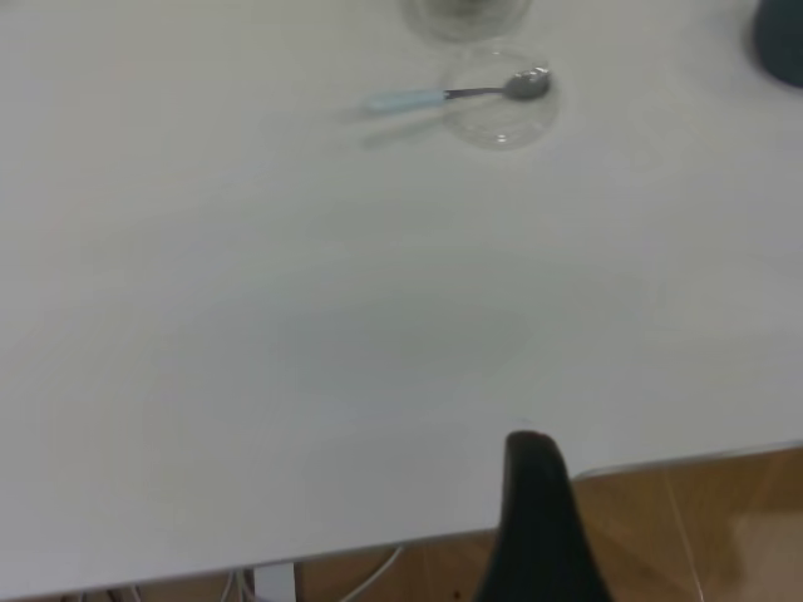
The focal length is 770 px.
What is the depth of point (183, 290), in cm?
51.3
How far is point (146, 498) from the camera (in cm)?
46.1
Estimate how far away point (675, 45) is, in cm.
57.7
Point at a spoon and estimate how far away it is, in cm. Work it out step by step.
Position in the image: (528, 84)
Edges: (370, 111), (549, 81)
Span in pixels = sqrt((549 - 370)^2 + (111 - 81)^2) = 181 px
Real span ≈ 13.3 cm
Distance from the camera = focal length * real span / span in pixels = 770 * 13.3 / 181 = 56.6 cm
